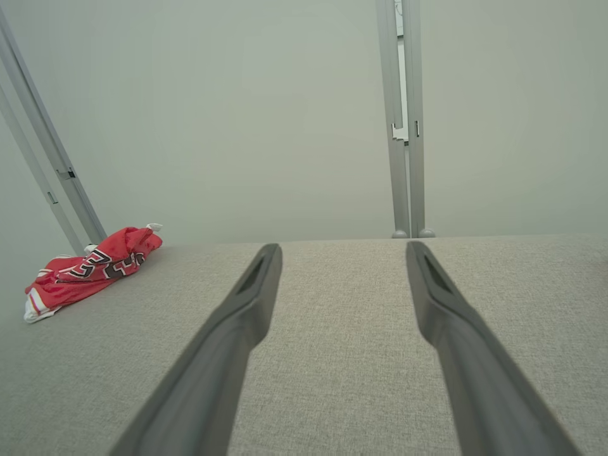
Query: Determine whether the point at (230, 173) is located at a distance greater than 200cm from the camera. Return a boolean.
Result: false
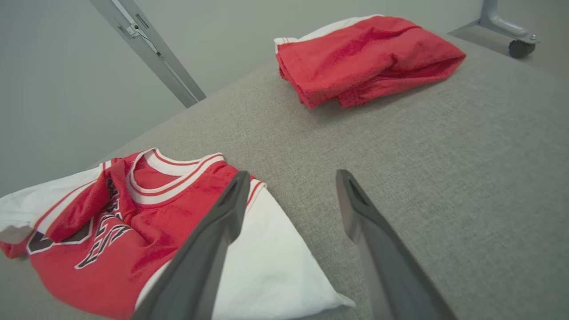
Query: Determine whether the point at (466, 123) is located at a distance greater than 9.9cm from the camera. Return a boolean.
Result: true
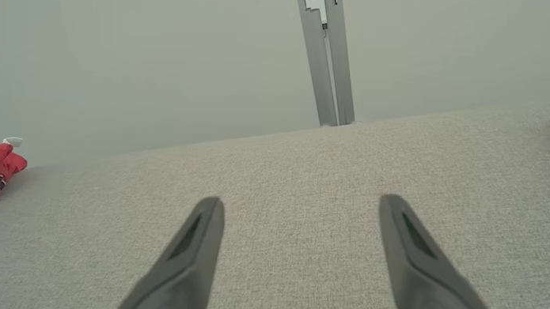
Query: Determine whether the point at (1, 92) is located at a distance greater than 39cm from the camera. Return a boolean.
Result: true
